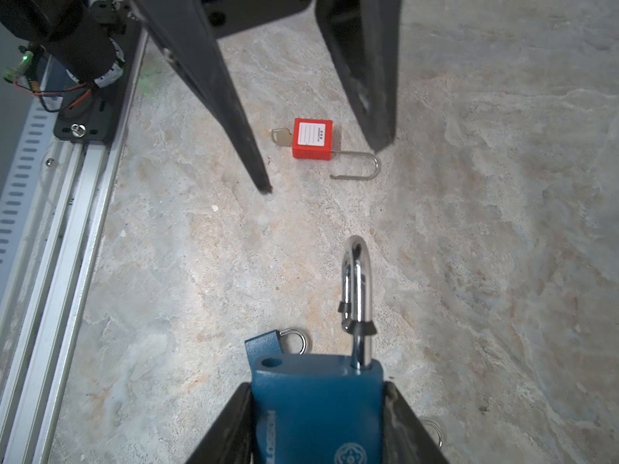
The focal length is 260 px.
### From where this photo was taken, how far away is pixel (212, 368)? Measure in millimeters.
~268 mm

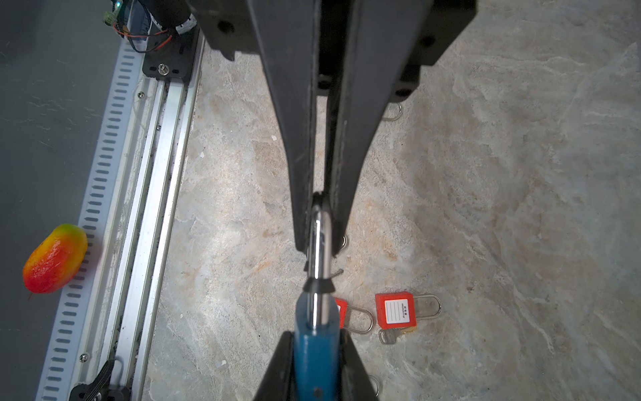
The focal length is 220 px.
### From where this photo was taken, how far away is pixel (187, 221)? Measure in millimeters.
~330 mm

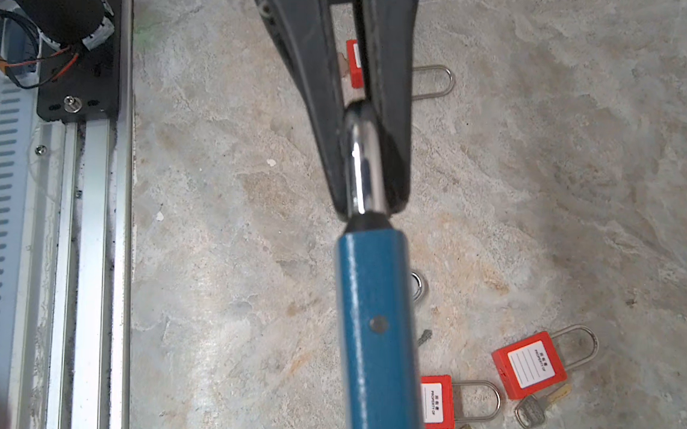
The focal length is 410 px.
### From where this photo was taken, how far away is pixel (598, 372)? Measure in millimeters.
~310 mm

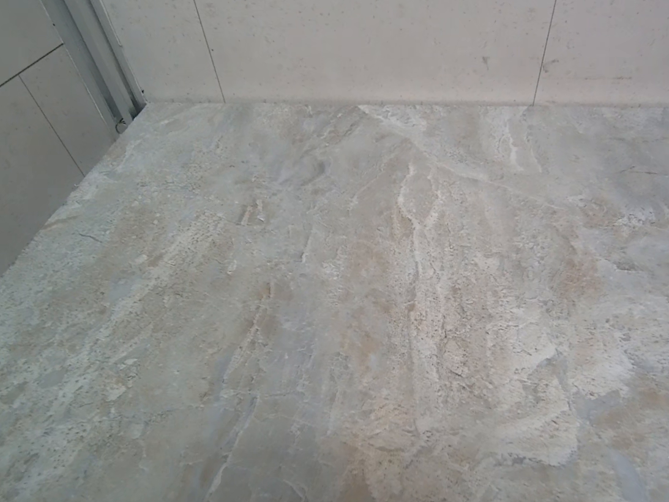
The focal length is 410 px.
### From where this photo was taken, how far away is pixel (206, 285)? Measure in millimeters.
~254 mm

